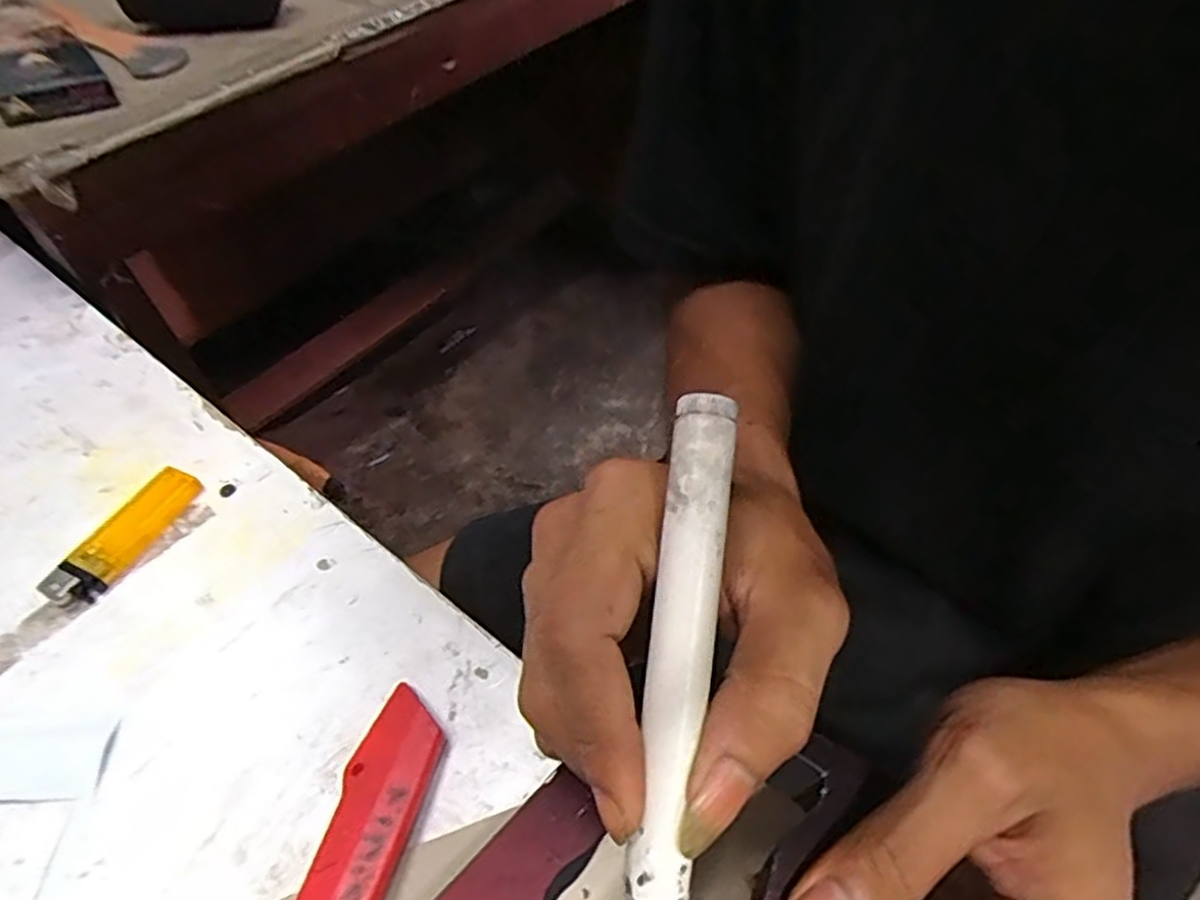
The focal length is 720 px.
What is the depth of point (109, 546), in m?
0.36
